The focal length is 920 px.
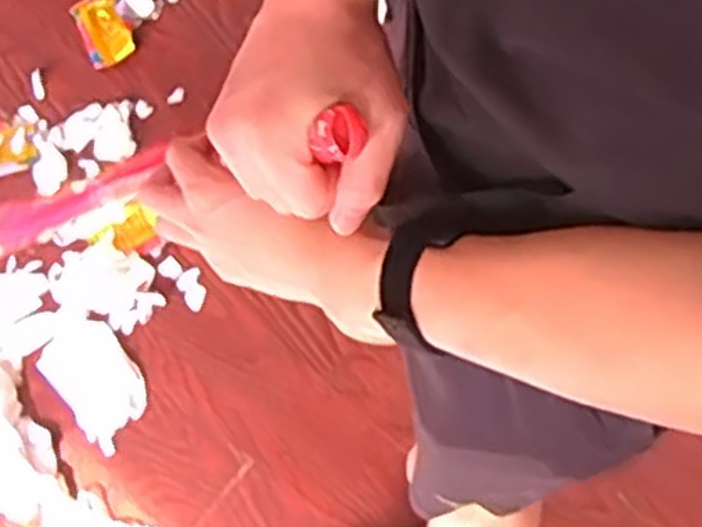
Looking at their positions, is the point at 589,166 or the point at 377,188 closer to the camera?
the point at 589,166

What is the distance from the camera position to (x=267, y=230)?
0.487m

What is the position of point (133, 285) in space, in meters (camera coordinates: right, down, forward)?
(-0.323, 0.033, 1.349)

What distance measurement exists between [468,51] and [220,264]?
226 millimetres

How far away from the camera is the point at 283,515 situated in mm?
1268

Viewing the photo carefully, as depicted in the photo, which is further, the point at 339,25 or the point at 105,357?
the point at 105,357

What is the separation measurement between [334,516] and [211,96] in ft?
2.215

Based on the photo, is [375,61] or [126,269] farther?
[126,269]

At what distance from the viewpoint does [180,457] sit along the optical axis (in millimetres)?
1296

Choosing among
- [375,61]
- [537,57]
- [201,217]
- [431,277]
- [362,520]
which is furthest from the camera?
[362,520]

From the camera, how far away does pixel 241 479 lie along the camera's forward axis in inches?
50.83

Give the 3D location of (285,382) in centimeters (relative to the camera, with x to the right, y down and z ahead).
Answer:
(-9.6, 17.4, 135.1)

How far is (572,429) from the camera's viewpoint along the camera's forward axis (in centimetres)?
51.0

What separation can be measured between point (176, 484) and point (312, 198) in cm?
97.5

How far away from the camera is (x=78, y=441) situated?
1.271m

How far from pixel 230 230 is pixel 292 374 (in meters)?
0.877

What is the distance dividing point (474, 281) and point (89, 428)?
0.998 meters

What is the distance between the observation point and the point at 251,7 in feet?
4.975

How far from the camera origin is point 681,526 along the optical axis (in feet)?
4.501

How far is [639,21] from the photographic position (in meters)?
0.302

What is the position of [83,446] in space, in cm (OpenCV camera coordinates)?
(-37.2, 25.4, 127.1)

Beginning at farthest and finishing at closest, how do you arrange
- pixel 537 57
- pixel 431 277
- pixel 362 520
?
pixel 362 520 > pixel 431 277 > pixel 537 57

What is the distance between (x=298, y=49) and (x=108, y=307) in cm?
102.6
